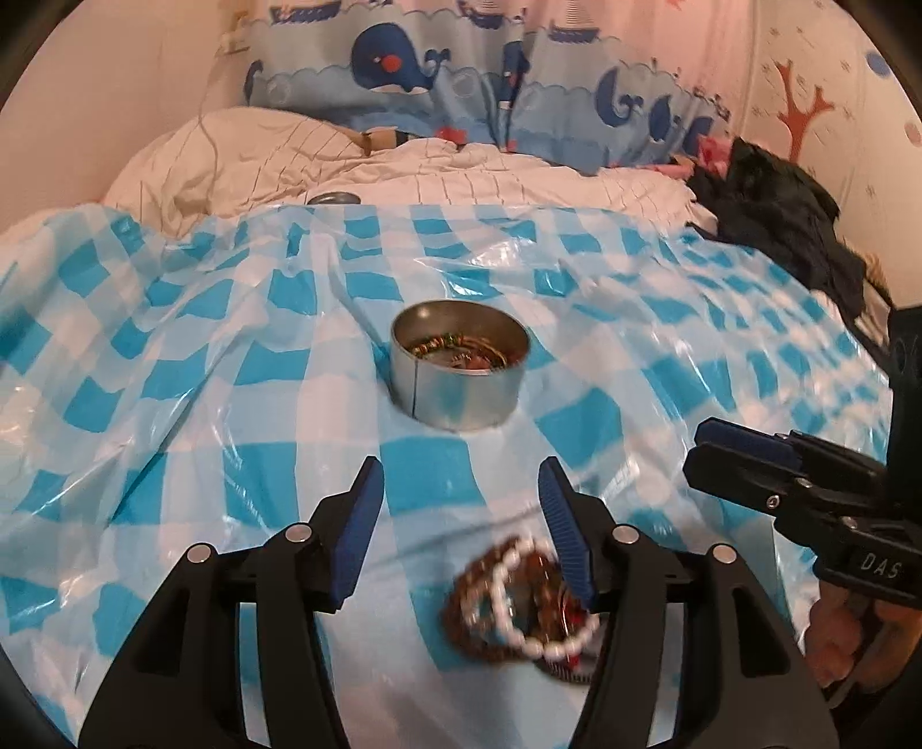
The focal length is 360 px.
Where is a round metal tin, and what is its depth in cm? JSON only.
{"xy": [460, 372], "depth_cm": 21.3}
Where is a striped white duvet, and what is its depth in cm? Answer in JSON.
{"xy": [346, 167], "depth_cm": 68.9}
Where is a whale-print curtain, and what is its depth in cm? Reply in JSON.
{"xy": [519, 75], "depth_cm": 72.6}
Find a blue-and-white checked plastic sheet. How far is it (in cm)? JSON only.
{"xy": [173, 404], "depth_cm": 19.1}
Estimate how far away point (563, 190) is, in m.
0.697
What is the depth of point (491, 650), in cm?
13.3
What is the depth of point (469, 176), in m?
0.688
